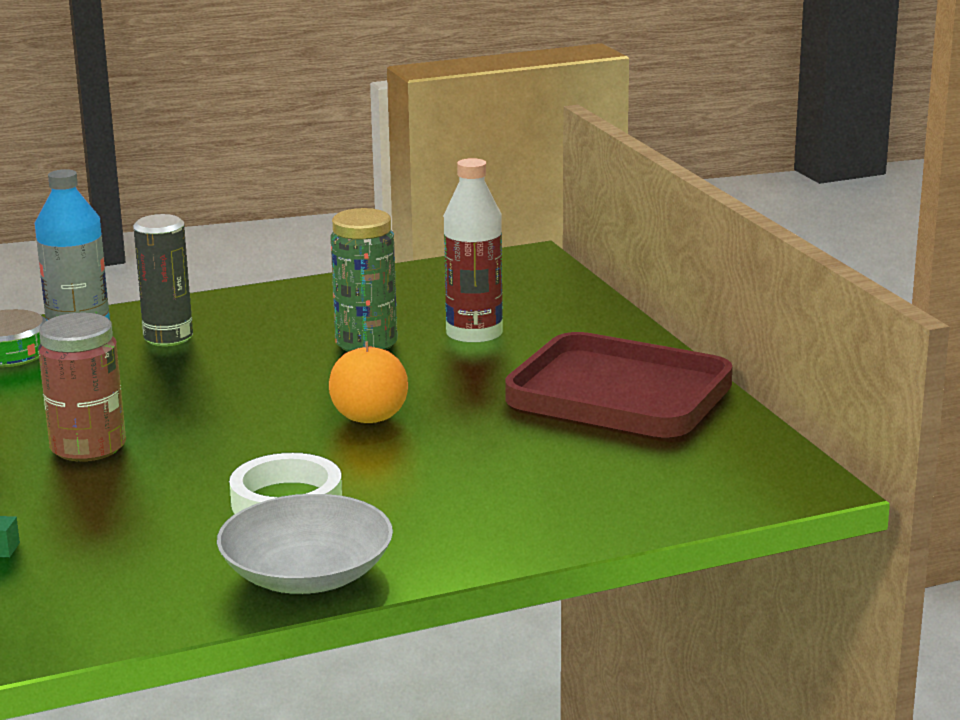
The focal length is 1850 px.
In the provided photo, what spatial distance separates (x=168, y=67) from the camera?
458.7cm

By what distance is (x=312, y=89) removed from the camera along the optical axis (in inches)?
184.99

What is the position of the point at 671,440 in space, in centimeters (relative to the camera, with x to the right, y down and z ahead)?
(18.2, 7.6, 175.2)

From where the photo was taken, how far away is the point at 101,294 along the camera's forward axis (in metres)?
2.012

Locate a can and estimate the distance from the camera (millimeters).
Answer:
(163, 279), 1948 millimeters

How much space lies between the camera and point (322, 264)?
4.484 metres

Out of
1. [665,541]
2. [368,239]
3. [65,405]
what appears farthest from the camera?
[368,239]

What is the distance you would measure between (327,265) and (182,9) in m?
0.732

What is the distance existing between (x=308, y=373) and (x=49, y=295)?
31.3 centimetres

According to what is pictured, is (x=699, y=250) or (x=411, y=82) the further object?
(x=411, y=82)

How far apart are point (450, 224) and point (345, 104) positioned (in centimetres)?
285.9

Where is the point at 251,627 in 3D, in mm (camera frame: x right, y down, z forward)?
(-180, 210, 1453)

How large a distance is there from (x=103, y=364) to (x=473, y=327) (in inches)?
17.32

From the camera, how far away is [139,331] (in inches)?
79.59

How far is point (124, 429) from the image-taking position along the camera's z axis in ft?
5.739

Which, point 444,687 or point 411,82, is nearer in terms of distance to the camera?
point 444,687

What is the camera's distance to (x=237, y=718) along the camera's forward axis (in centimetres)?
271.6

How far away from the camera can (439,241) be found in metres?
3.618
